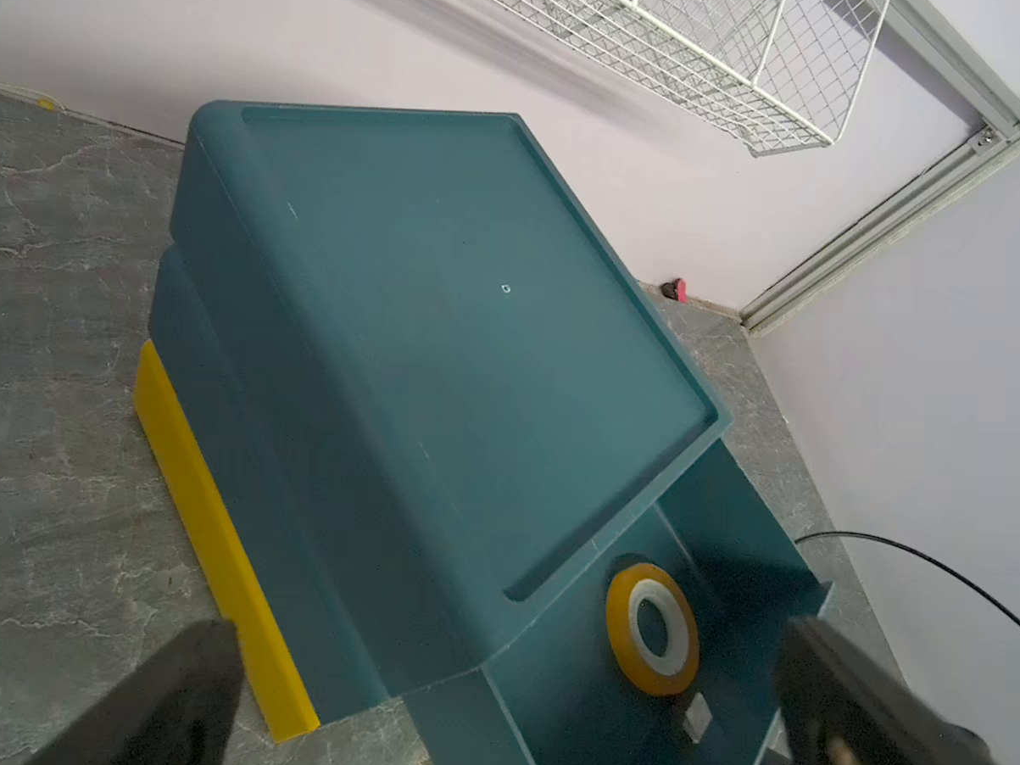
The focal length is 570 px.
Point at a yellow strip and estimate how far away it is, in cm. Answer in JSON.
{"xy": [272, 674], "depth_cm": 27.8}
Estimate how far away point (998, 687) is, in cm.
60.9
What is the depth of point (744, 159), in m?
0.680
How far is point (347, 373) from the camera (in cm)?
18.5
